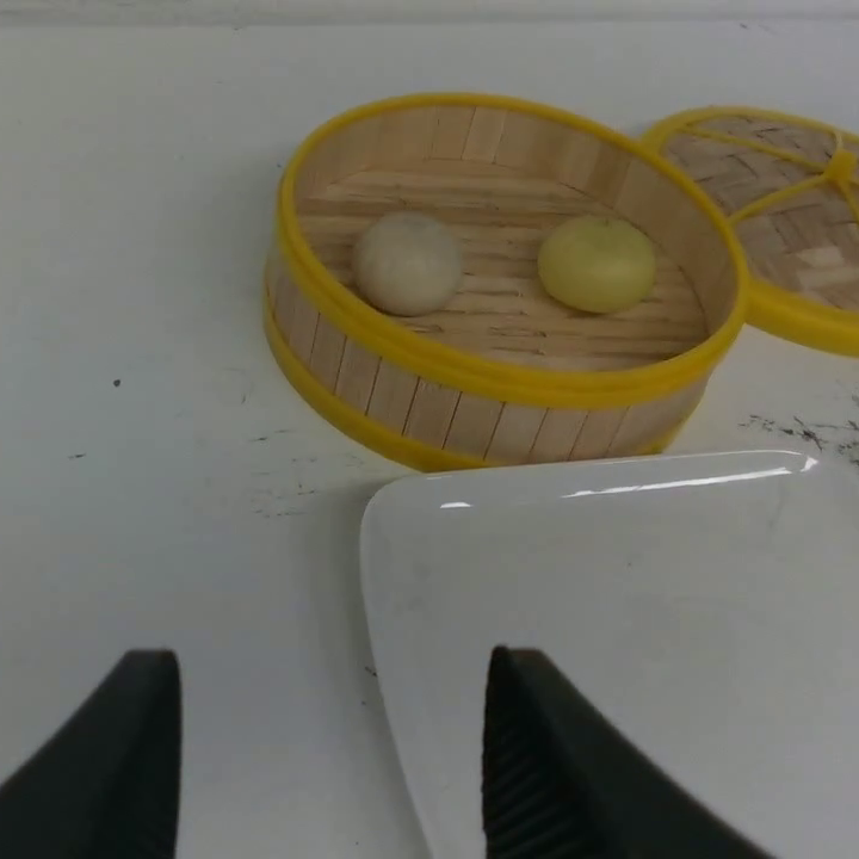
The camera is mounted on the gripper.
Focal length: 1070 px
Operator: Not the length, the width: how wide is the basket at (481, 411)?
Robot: 23.0 centimeters
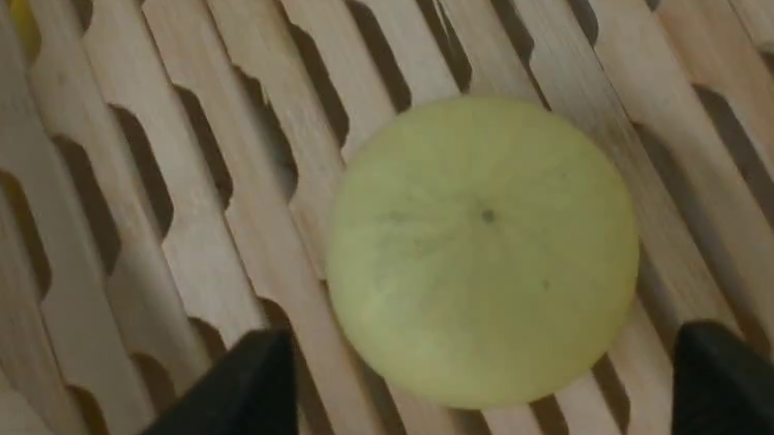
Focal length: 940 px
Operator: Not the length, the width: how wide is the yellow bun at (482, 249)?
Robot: 5.5 centimeters
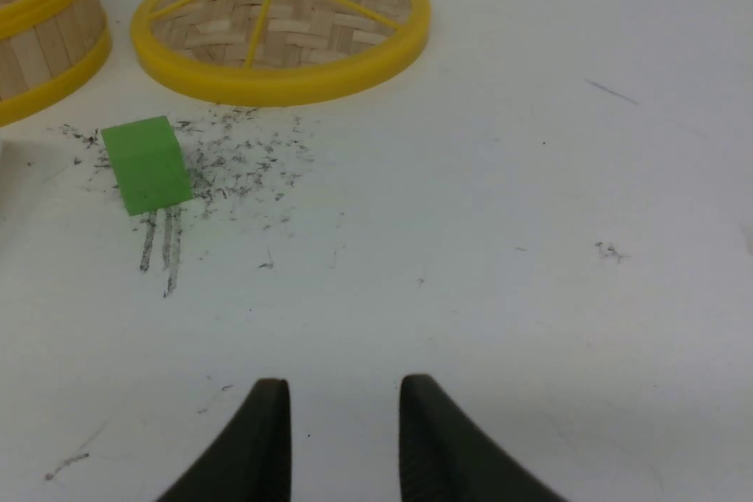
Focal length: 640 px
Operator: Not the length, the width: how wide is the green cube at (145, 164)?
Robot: 3.6 centimeters
